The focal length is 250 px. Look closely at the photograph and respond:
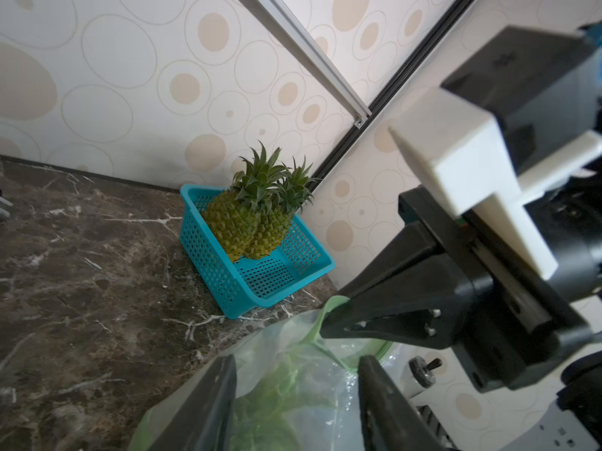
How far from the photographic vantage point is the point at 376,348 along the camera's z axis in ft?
0.529

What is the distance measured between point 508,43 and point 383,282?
4.01 inches

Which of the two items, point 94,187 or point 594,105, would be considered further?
point 94,187

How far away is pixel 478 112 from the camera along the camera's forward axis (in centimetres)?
7.2

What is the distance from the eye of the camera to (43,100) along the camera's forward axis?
1.282 feet

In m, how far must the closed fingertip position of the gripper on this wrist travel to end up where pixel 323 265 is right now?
0.594

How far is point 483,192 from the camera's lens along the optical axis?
0.081m

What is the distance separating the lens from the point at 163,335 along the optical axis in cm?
36.4

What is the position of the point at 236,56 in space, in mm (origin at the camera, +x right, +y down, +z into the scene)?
(-132, -322, 511)

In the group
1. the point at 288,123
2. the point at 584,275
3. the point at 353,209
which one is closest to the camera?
the point at 584,275

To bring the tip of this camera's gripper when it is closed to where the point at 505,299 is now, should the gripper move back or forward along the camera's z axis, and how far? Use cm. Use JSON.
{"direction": "forward", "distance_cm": 2.4}

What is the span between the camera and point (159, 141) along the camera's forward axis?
54.4cm

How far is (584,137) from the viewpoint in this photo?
0.248 feet

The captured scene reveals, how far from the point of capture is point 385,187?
826 mm

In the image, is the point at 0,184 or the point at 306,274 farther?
the point at 306,274

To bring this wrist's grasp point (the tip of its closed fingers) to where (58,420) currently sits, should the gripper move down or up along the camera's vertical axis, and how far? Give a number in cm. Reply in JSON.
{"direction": "down", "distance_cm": 13.0}

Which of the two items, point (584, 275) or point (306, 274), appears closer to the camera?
point (584, 275)

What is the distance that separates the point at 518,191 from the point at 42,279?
46.2 centimetres

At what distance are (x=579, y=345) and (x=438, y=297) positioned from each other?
4.8 cm

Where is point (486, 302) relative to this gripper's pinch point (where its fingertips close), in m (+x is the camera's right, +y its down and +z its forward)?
(0.093, -0.015, 0.031)

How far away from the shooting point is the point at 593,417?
277 mm

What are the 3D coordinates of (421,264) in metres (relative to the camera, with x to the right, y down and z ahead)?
(0.062, 0.018, 0.131)

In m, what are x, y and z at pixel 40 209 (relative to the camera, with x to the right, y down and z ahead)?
(-0.386, -0.022, 0.364)

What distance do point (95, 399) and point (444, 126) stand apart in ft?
1.281

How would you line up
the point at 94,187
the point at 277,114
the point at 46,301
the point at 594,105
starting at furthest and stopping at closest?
the point at 277,114
the point at 94,187
the point at 46,301
the point at 594,105

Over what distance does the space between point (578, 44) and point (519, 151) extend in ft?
0.081

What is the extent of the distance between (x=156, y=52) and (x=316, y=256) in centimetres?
53.5
